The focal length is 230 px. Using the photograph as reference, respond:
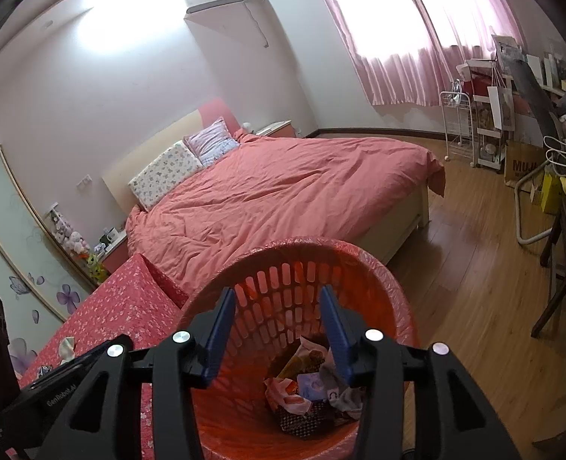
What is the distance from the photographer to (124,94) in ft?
5.071

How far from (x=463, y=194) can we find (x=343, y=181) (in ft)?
3.040

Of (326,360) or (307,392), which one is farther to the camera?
(326,360)

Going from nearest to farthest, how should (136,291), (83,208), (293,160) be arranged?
(136,291), (293,160), (83,208)

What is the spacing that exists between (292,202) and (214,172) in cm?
108.0

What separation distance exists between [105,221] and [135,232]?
75.8cm

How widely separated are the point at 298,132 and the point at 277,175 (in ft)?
6.303

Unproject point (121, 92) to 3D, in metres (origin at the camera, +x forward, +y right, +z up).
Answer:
(1.524, -1.541, 1.330)

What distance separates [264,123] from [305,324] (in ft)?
8.382

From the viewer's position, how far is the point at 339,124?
2.616 meters

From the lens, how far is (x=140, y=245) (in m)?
1.224

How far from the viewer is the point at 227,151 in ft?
6.559

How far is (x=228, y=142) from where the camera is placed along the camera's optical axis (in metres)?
2.044

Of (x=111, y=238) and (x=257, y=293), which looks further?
(x=111, y=238)

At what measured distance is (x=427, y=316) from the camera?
724 millimetres

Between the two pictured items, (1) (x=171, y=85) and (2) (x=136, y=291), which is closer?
(2) (x=136, y=291)

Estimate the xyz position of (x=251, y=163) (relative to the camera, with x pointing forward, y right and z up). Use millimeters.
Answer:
(1481, -210, 438)

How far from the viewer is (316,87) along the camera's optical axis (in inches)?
96.24

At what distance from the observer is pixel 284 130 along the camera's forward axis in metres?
2.243

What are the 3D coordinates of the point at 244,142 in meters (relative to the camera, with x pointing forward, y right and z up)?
(2.017, -0.352, 0.807)

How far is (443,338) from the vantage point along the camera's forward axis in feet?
2.052

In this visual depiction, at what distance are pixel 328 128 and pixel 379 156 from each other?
7.180 feet

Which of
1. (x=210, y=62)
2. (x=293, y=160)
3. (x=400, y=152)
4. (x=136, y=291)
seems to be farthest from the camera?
(x=210, y=62)
